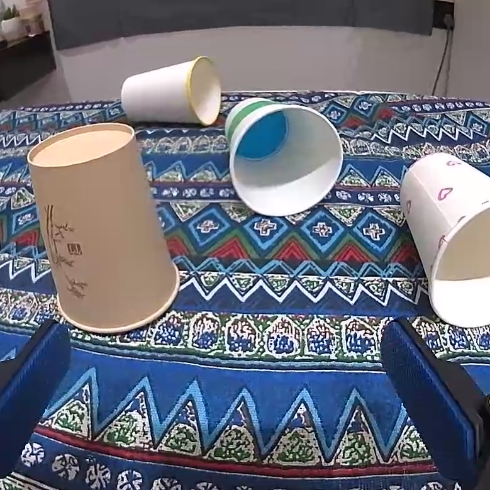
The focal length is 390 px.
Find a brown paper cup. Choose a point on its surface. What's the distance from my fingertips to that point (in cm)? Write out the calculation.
Where the fingertips would meet: pixel (223, 321), depth ~ 12.9 cm
Brown paper cup: pixel (114, 273), depth ~ 17.0 cm
Ahead = object depth - fingertip depth = 17.0 - 12.9 = 4.1 cm
Right of the fingertips ~ -4.9 cm
Down from the fingertips ~ -0.9 cm
Distance = sqrt(ahead**2 + right**2 + down**2) = sqrt(4.1**2 + (-4.9)**2 + (-0.9)**2) = 6.5 cm
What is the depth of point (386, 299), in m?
0.190
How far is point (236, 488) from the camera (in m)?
0.118
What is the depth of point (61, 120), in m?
0.461
